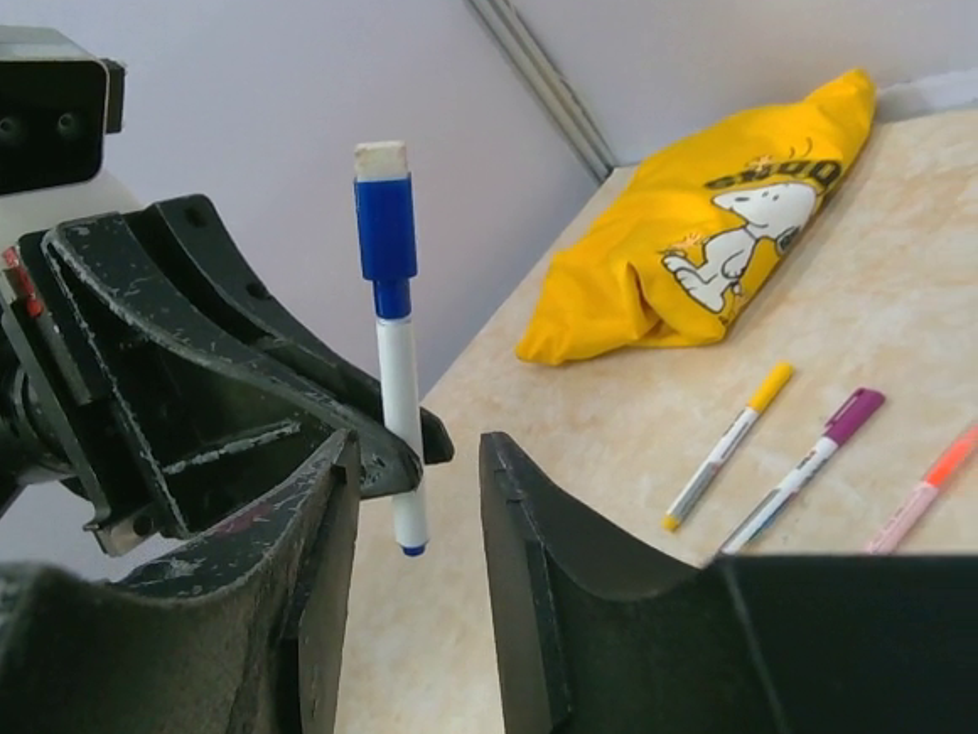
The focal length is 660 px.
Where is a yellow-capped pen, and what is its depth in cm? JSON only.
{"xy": [781, 373], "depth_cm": 44.6}
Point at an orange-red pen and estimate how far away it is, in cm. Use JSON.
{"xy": [923, 495], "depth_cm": 33.3}
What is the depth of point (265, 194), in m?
0.747
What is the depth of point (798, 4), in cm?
58.1
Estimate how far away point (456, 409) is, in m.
0.725
